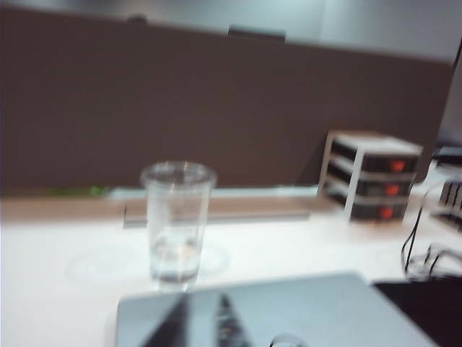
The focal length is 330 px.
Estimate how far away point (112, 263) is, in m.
0.473
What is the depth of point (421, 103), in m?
0.820
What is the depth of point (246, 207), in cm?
72.8
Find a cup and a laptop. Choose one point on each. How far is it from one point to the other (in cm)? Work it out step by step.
Cup: pixel (177, 220), depth: about 39.5 cm
Laptop: pixel (303, 311), depth: about 38.2 cm
Gap in the image plane: about 18.1 cm
Depth gap = 39.5 - 38.2 = 1.3 cm
Total distance = sqrt(gap in the image plane^2 + depth gap^2) = sqrt(18.1^2 + 1.3^2) = 18.1 cm
